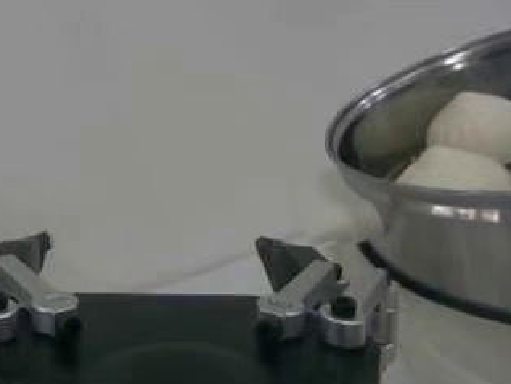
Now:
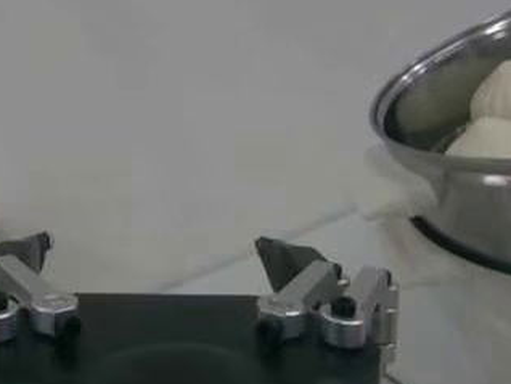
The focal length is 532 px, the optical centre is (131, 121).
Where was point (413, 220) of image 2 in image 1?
[360, 246]
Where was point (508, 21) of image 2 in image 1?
[467, 53]
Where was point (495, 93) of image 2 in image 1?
[451, 124]
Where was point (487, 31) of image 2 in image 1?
[446, 61]
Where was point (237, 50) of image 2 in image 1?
[205, 63]
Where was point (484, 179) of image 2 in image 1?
[431, 208]
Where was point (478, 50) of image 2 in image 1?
[437, 80]
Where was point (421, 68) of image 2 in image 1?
[381, 93]
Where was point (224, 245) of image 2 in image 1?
[181, 255]
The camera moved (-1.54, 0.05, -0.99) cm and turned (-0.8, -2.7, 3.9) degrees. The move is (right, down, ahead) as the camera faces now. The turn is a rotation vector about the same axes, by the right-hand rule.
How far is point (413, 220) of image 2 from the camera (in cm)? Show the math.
Match in image 1: (360, 246)
Lens distortion: small
Corrected for the turn = (360, 246) rotated by (0.8, 2.7, -3.9) degrees = (398, 224)
Disparity in x = 398 - 413 = -15 px
Pixels from centre = 398 - 131 = 267 px
Depth = (focal length * move right - pixels from centre * move ahead) / disparity = (532 * (-1.54) - 267 * (-0.99)) / (-15) = (-819.28 - (-264.33)) / (-15) = -554.95 / (-15) = 37.0 cm
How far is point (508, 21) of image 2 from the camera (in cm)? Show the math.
Match in image 1: (467, 53)
Lens distortion: small
Corrected for the turn = (467, 53) rotated by (0.8, 2.7, -3.9) degrees = (498, 19)
Disparity in x = 498 - 508 = -10 px
Pixels from centre = 498 - 131 = 367 px
Depth = (focal length * move right - pixels from centre * move ahead) / disparity = (532 * (-1.54) - 367 * (-0.99)) / (-10) = (-819.28 - (-363.33)) / (-10) = -455.95 / (-10) = 45.6 cm
